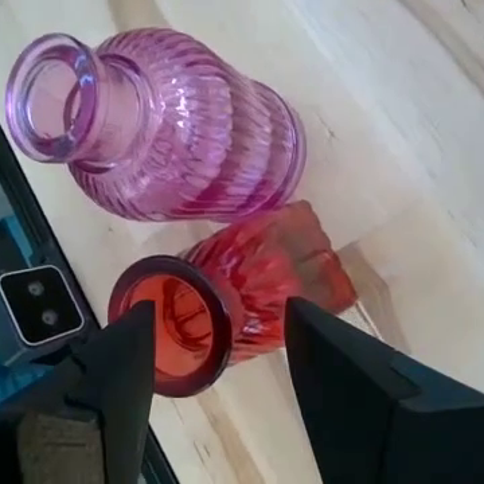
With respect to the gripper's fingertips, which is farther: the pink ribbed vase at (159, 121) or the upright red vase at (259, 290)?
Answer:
the pink ribbed vase
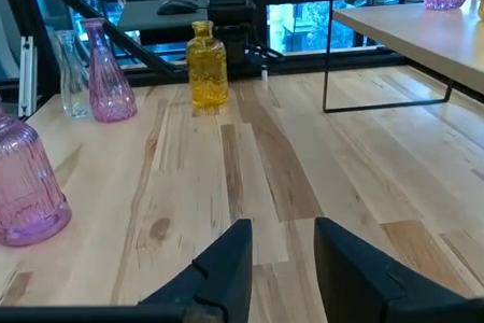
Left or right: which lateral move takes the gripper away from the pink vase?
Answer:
right
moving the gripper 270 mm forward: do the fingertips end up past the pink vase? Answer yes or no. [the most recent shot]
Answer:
yes
